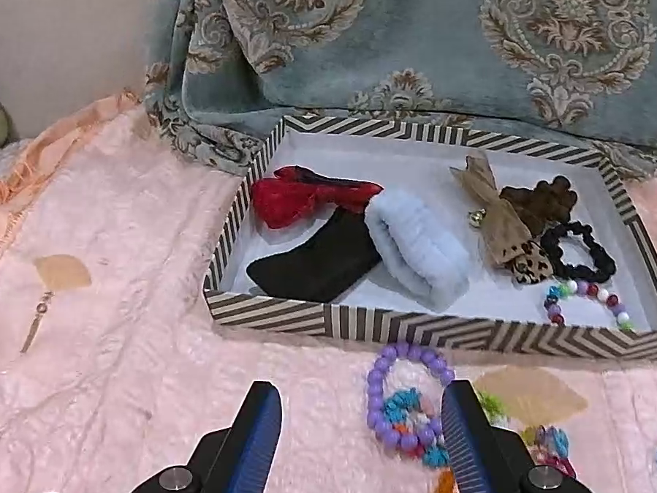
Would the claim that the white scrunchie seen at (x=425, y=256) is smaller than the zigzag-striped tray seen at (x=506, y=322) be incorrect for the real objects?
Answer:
no
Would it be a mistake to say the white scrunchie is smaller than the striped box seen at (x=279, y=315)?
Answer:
no
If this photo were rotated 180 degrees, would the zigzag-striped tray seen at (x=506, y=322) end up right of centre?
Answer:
no
